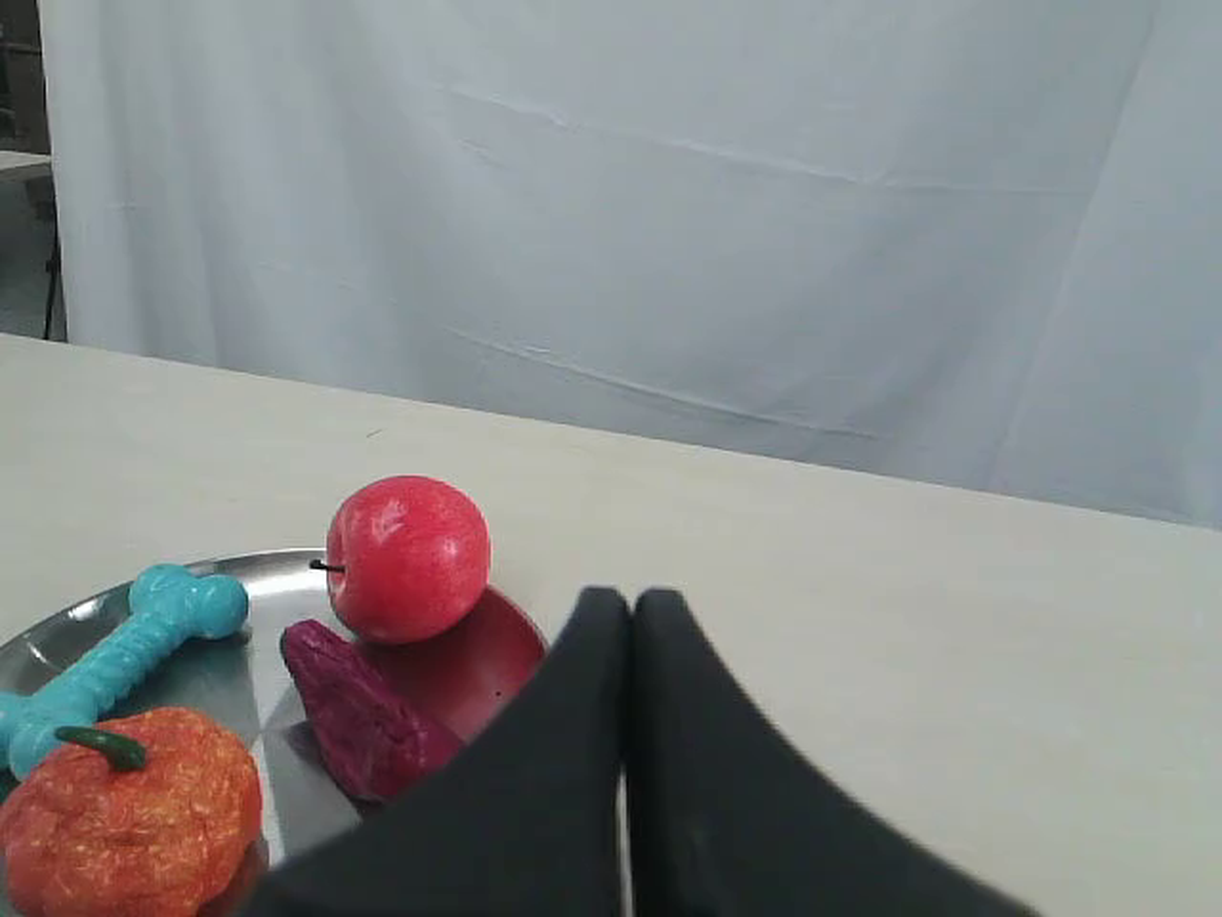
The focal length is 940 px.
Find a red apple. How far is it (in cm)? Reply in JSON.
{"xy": [409, 549], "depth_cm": 43.9}
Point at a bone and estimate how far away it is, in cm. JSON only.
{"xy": [176, 606], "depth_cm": 45.2}
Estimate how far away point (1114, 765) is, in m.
0.419
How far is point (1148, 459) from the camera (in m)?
0.862
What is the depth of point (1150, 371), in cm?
83.8
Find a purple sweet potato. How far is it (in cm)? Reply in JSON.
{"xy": [379, 744], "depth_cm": 37.1}
